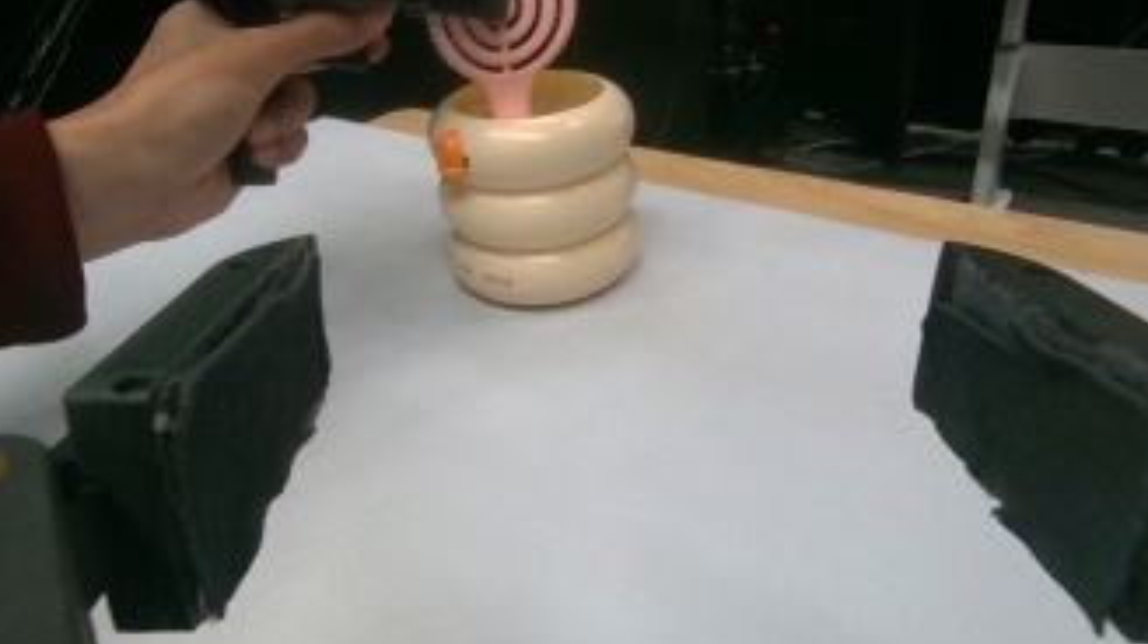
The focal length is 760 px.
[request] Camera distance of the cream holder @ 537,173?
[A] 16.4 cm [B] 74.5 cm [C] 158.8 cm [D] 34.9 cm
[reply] [D]
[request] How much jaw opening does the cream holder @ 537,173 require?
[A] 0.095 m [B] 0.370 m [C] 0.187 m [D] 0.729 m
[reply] [A]
